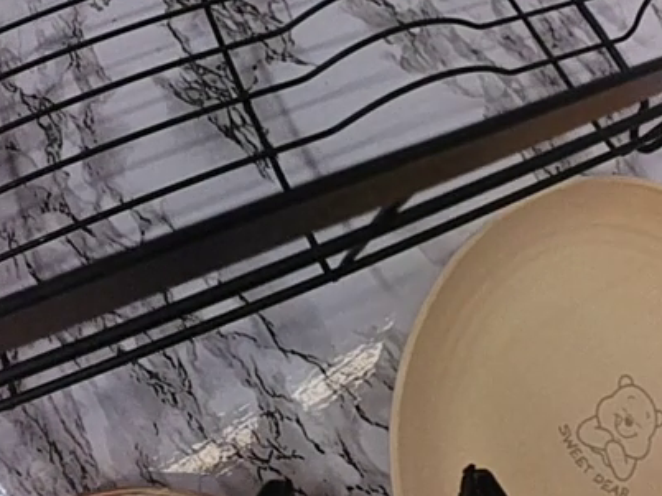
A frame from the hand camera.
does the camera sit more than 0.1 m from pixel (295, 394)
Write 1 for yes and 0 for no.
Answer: 1
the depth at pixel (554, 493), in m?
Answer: 0.193 m
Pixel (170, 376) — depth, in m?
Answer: 0.198 m
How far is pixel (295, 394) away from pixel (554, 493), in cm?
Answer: 10.6 cm
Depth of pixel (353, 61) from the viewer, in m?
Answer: 0.245 m
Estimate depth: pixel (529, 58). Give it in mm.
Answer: 256 mm
